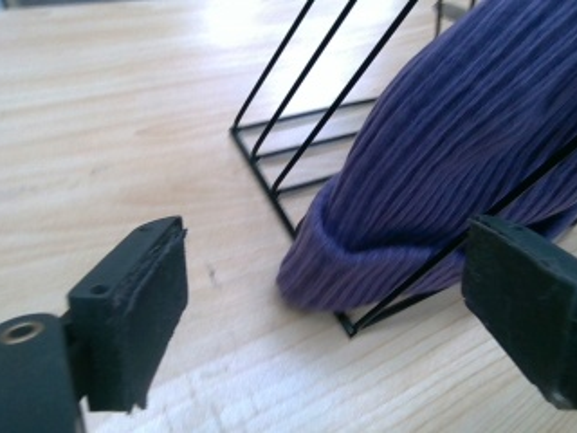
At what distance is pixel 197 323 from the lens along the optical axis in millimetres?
191

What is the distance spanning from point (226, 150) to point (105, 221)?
89 millimetres

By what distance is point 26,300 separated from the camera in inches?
7.28

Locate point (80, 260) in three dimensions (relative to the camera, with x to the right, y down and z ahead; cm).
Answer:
(-10.8, 2.3, 20.1)

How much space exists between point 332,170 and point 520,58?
6.19 inches

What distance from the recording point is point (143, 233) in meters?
0.09

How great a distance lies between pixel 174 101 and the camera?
285 mm

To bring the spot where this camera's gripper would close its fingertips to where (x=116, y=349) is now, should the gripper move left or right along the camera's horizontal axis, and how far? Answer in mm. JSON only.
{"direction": "left", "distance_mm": 38}

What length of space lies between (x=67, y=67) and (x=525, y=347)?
1.091 feet

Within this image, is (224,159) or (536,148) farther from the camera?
(224,159)

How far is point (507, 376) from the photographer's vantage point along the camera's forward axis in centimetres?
19.9

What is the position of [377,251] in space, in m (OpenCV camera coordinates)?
(0.038, 0.015, 0.167)

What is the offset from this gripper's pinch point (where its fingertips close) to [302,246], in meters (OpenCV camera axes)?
(-0.003, 0.006, 0.063)

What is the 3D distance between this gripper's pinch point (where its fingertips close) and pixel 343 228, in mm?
49

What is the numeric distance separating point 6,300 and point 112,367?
159 millimetres

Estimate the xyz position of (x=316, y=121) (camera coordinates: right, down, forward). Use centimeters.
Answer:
(2.1, -7.1, 29.5)

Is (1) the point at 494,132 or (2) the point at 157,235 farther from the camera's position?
(1) the point at 494,132

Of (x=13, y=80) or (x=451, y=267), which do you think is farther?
(x=13, y=80)

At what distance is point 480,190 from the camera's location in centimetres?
15.1

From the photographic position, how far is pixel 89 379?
0.214 feet

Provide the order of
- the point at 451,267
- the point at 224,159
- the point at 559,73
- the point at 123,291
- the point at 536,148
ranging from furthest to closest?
the point at 224,159
the point at 451,267
the point at 536,148
the point at 559,73
the point at 123,291

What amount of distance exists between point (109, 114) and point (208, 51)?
0.11m

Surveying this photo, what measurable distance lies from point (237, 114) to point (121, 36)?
133 millimetres

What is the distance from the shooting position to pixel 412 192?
0.14m

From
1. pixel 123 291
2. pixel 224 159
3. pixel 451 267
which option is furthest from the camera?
pixel 224 159

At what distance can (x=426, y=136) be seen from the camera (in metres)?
0.13

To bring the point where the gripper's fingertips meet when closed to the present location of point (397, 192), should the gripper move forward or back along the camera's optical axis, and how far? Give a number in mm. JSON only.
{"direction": "forward", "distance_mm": 31}
